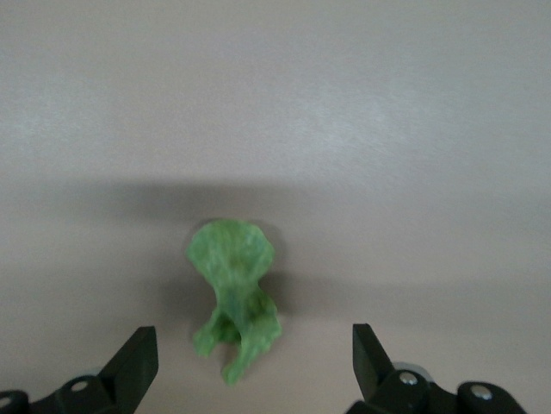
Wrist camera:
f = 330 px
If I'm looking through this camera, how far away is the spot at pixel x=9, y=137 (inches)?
~9.8 in
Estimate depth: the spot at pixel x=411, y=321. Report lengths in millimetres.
~265 mm
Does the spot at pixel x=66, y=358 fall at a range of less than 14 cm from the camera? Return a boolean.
False
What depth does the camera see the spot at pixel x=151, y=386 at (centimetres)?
~27.6 cm
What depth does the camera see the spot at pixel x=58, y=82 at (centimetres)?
~24.2 cm
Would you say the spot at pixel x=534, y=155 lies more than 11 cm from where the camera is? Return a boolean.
True
